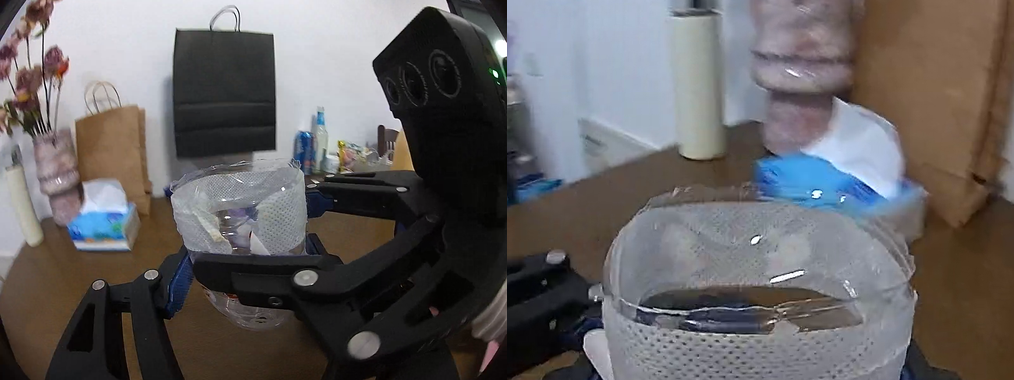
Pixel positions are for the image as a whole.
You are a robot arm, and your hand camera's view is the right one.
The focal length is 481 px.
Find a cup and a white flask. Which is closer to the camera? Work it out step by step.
Cup: at (762, 355), depth ≈ 7.7 cm
White flask: at (697, 74), depth ≈ 56.6 cm
Compare the depths: 7.7 < 56.6
Answer: cup
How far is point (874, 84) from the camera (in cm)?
52.2
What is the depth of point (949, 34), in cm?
42.0
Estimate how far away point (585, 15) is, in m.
1.097
